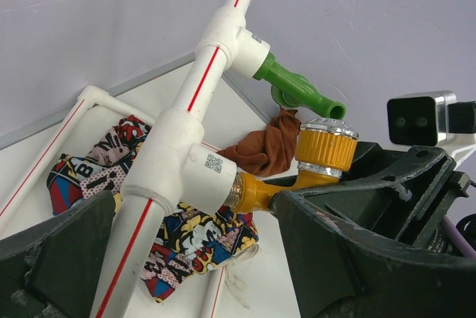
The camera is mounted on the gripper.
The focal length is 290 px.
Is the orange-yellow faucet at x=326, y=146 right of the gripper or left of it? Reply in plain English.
Relative to the end effector, the orange-yellow faucet at x=326, y=146 falls on the right.
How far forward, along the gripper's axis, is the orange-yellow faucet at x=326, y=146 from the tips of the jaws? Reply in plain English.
Measured along the approach axis, the fingertips are short of the orange-yellow faucet at x=326, y=146 by 4.7 cm.
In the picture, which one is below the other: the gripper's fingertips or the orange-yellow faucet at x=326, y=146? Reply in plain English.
The gripper's fingertips appear below the orange-yellow faucet at x=326, y=146 in the picture.
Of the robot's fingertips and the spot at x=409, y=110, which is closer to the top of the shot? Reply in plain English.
The spot at x=409, y=110 is closer to the top edge than the robot's fingertips.
